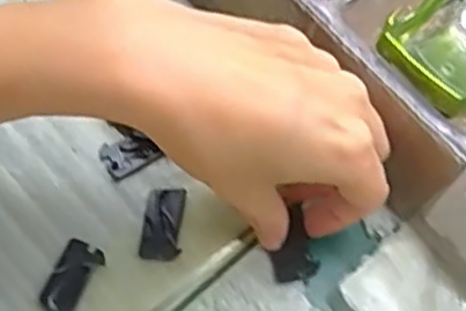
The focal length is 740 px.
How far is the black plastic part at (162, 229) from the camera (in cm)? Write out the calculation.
Opposite edges: (165, 188), (159, 261)
True size ≈ 3.2 cm
Size in pixels = sqrt((165 - 159)^2 + (261 - 188)^2) = 73 px
Distance from the camera = focal length * true size / size in pixels = 740 * 3.2 / 73 = 32.4 cm
